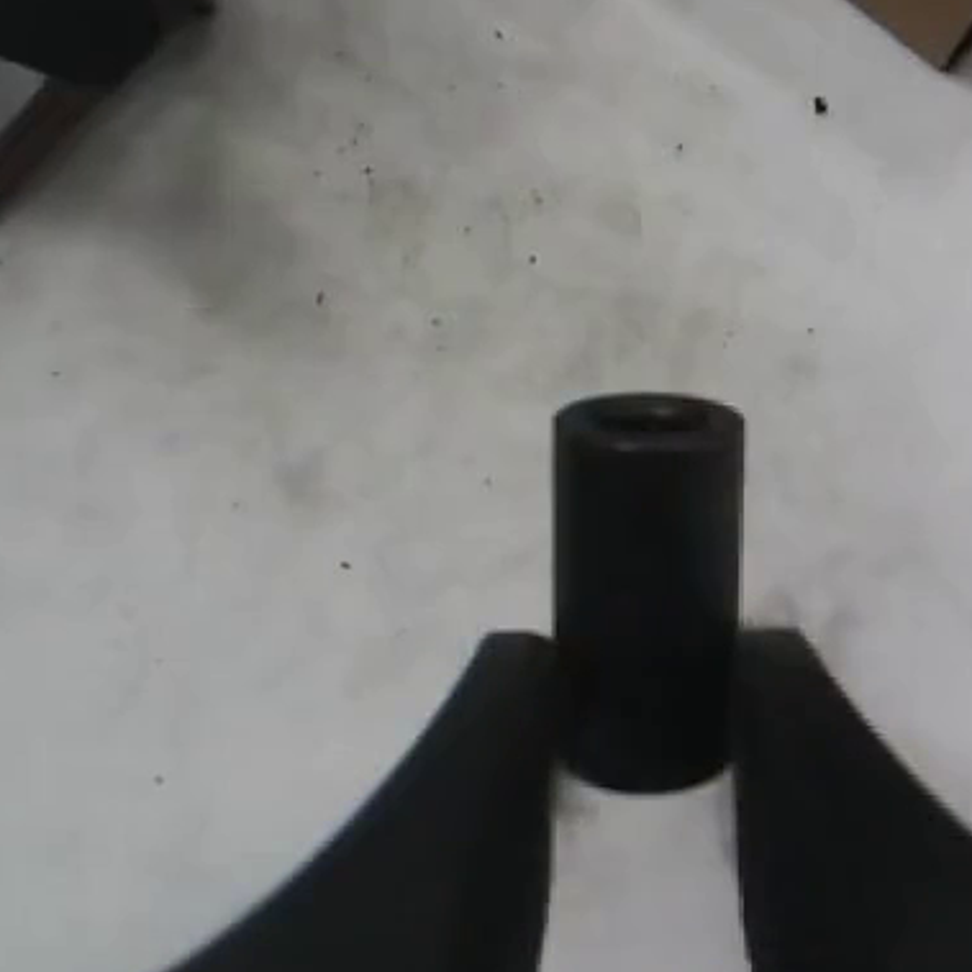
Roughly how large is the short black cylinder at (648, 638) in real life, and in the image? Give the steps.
Physical span ≈ 3.6 cm
Opposite edges: (648, 396), (648, 791)
Span in pixels = 791 − 396 = 395 px
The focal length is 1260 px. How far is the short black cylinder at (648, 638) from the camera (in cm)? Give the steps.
Distance from the camera = focal length × physical span / span in pixels = 1260 × 3.6 / 395 = 11.5 cm
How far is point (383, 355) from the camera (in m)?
0.257
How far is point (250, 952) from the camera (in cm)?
6.8
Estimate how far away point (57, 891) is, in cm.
22.5
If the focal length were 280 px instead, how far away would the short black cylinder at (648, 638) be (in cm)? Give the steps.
Distance from the camera = focal length × physical span / span in pixels = 280 × 3.6 / 395 = 2.6 cm
